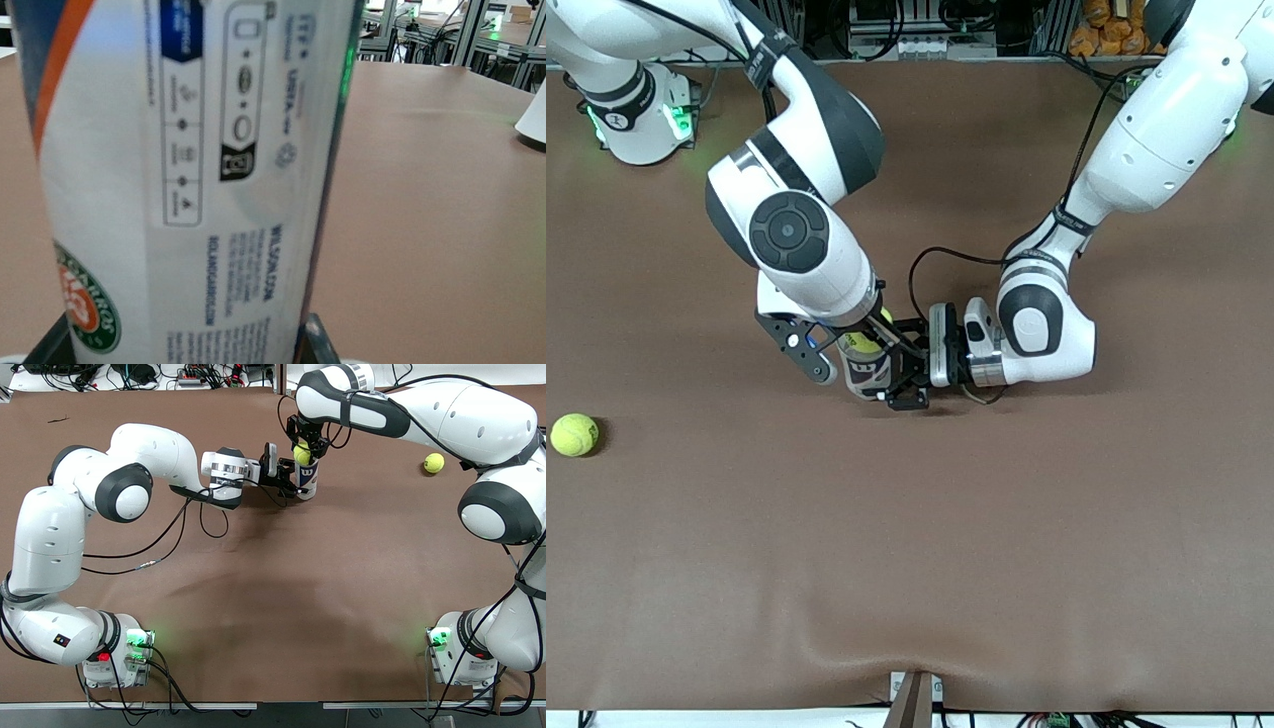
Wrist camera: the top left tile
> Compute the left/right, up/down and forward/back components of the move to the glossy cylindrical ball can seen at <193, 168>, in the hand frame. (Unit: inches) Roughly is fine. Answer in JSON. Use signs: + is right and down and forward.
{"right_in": 0, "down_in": -3, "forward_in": -3}
